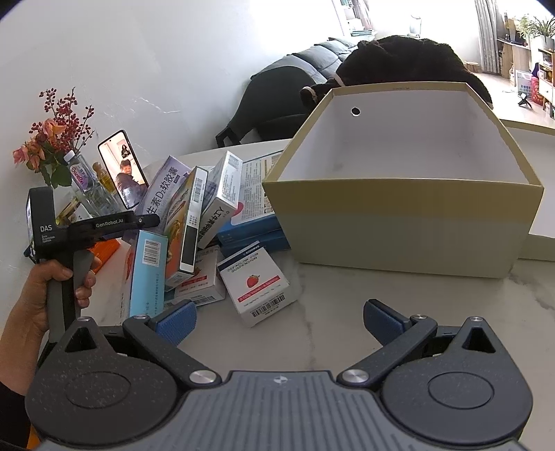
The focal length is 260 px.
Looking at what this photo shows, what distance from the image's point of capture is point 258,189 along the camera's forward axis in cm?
35.8

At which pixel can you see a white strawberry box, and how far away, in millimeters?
[256,283], 264 millimeters

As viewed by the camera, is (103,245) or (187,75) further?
(187,75)

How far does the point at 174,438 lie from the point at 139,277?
25.2 cm

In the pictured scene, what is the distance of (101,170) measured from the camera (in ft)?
2.10

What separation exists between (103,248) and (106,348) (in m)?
0.51

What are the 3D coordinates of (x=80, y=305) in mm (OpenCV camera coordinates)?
(-250, 80, 246)

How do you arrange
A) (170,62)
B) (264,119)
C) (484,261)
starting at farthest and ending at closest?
(264,119), (170,62), (484,261)

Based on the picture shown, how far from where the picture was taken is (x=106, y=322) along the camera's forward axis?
0.34 m

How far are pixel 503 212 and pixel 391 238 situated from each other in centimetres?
10.4

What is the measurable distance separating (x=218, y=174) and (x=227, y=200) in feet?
0.21

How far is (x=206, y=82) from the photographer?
1.01m

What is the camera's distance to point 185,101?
932 millimetres

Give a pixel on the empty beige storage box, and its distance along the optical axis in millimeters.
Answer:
[405, 226], 198 millimeters

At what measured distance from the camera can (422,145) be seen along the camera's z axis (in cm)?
37.2

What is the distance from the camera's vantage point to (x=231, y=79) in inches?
44.96

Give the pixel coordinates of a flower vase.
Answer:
(51,152)

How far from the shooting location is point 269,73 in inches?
40.57

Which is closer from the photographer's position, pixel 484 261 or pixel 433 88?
pixel 484 261

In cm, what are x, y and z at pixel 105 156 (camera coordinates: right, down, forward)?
(-37.7, -18.1, 44.2)
